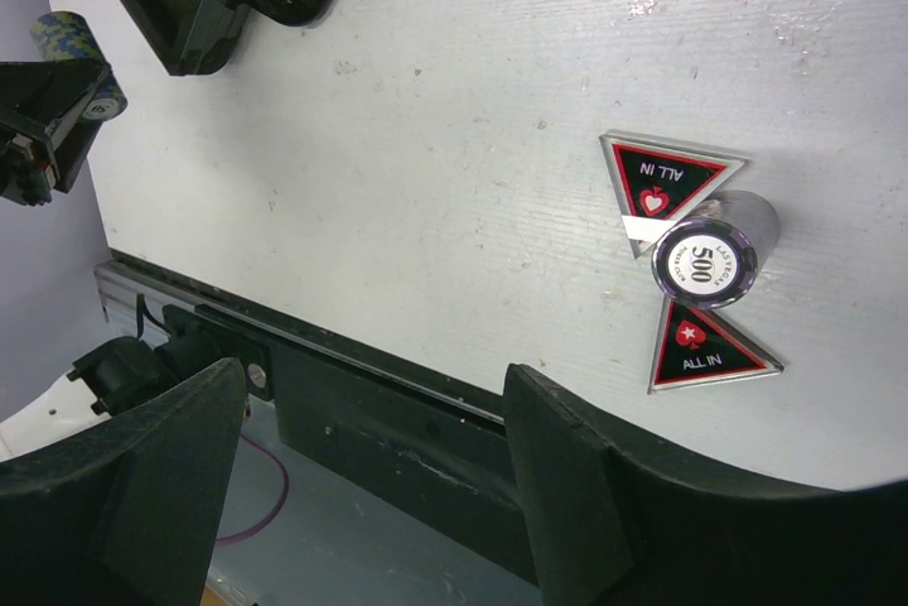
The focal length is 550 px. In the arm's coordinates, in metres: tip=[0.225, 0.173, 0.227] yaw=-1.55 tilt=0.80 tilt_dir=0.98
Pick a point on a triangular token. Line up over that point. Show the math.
Triangular token: at (704, 352)
Spot straight below the gripper: (627, 205)
Error right in the picture ≈ 0.055 m
Error up in the picture ≈ -0.073 m
Picture right, in the arm's axes = (cos(yaw), sin(yaw)) = (cos(-1.55), sin(-1.55)) = (0.021, -1.000)
Picture up, in the arm's axes = (-sin(yaw), cos(yaw)) = (1.000, 0.021)
Move = error right * picture right + error up * picture up = 0.055 * (0.021, -1.000) + (-0.073) * (1.000, 0.021) = (-0.072, -0.057) m
New position = tip + move = (0.225, 0.173) + (-0.072, -0.057) = (0.153, 0.116) m
Distance to move = sqrt((-0.072)^2 + (-0.057)^2) = 0.092 m
Already lined up (within 0.02 m)? 0.092 >= 0.02, so no
